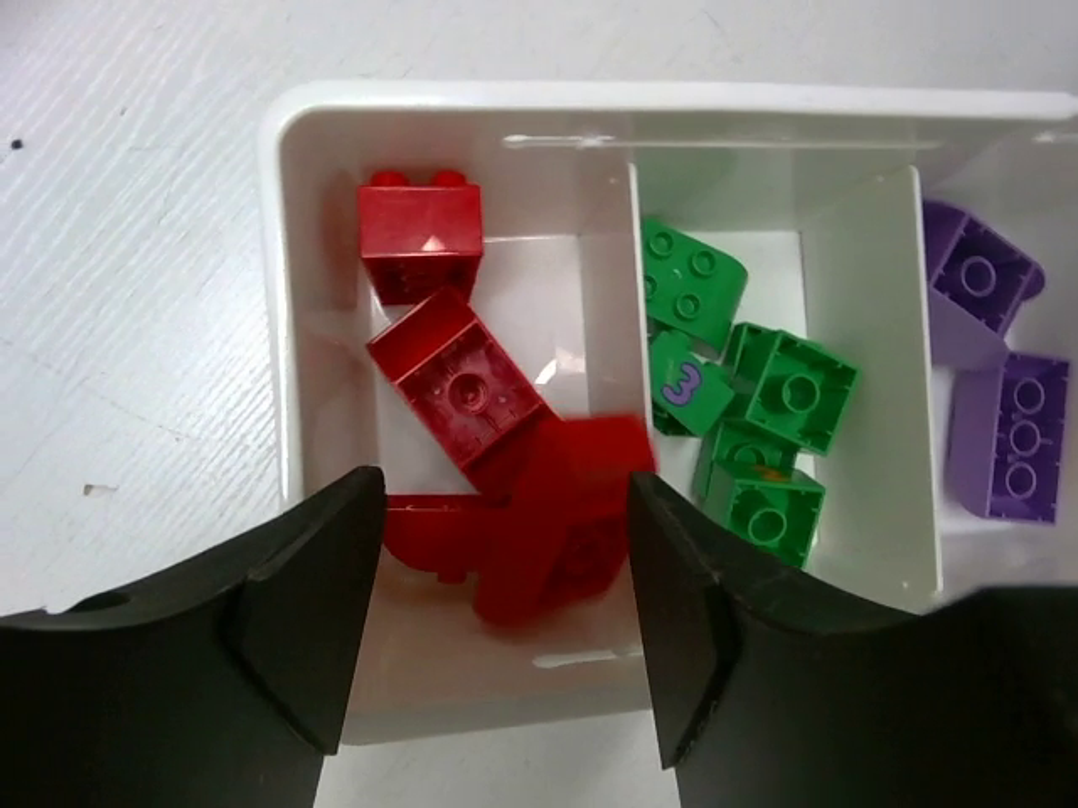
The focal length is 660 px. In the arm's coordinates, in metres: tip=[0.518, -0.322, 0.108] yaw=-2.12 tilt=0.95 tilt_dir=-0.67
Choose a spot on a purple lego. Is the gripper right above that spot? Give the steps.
Purple lego: pixel (1008, 411)
Spot straight below the gripper: (484, 476)
Error right in the picture: about 0.199 m
Error up in the picture: about 0.022 m
Picture right, in the arm's axes = (cos(yaw), sin(yaw)) = (cos(-2.12), sin(-2.12)) = (-0.522, -0.853)
Picture up, in the arm's axes = (-sin(yaw), cos(yaw)) = (0.853, -0.522)
Move = error right * picture right + error up * picture up = 0.199 * (-0.522, -0.853) + 0.022 * (0.853, -0.522) = (-0.085, -0.181) m
Goal = tip + move = (0.518, -0.322) + (-0.085, -0.181) = (0.433, -0.503) m
Length of the move = sqrt((-0.085)^2 + (-0.181)^2) = 0.200 m
Lined up (within 0.02 m)? 0.200 >= 0.02, so no
